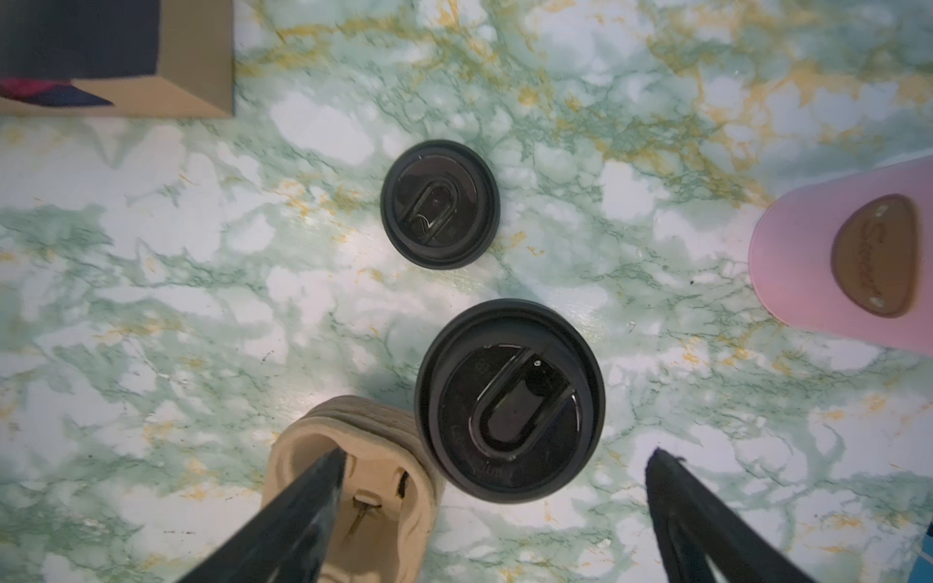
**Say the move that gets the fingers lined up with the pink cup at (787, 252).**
205 millimetres to the right; 7 millimetres up

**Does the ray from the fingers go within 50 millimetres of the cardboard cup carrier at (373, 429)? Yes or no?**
no

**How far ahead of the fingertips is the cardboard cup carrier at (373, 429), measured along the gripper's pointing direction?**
around 76 millimetres

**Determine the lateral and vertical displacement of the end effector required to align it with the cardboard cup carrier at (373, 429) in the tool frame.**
68 millimetres to the left; 72 millimetres down

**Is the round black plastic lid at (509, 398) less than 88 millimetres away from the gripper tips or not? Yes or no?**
yes

